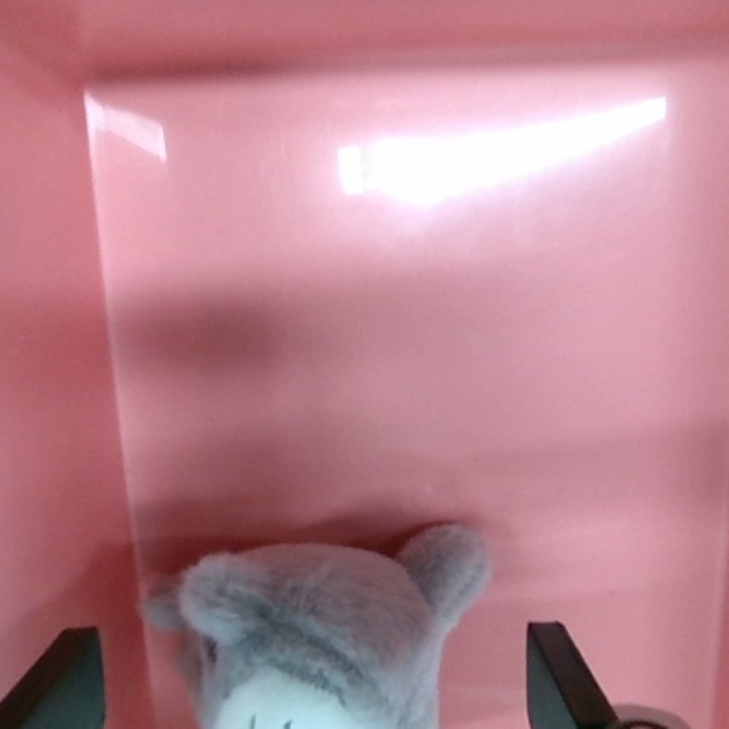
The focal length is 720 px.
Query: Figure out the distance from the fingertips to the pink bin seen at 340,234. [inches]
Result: Around 5.2 inches to the pink bin seen at 340,234.
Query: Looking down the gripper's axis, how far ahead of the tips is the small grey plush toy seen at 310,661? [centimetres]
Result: The small grey plush toy seen at 310,661: 3.7 centimetres.
